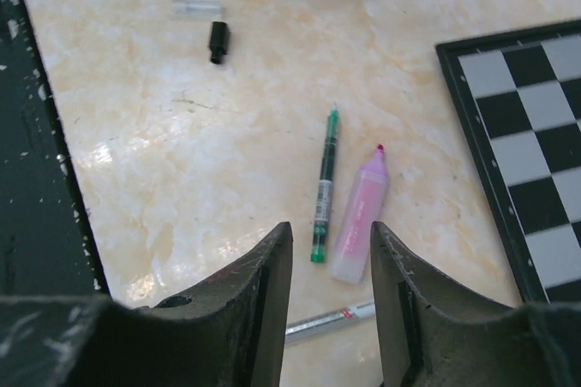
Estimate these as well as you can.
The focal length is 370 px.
how long the pink highlighter at (369, 189) in real life Approximately 102 mm.
Teleop here, how wide is the pink highlighter at (369, 189) so I can set the jaws? About 22 mm, judging by the image.
distance from camera to the green pen at (324, 196)? 266 mm.
